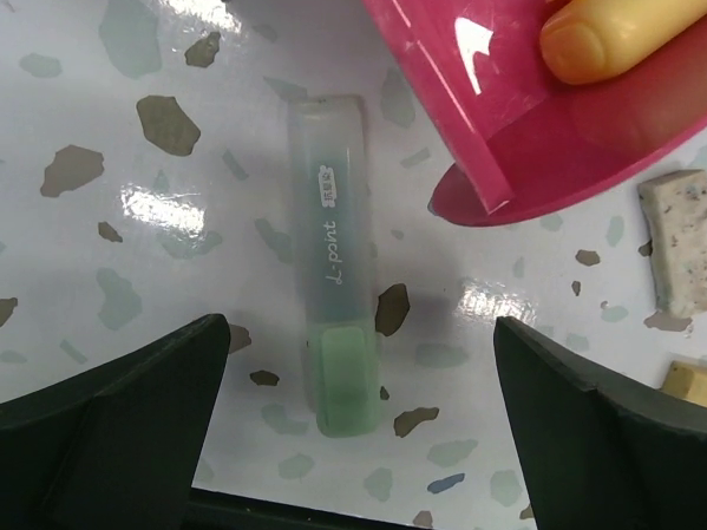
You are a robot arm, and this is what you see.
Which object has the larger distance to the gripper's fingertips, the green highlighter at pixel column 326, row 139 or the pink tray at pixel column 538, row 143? The pink tray.
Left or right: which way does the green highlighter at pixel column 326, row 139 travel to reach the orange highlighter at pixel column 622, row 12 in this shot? Right.
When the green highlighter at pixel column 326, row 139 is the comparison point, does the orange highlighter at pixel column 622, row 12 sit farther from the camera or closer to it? Closer.
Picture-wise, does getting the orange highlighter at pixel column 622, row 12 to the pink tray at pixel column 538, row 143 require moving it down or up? Down.
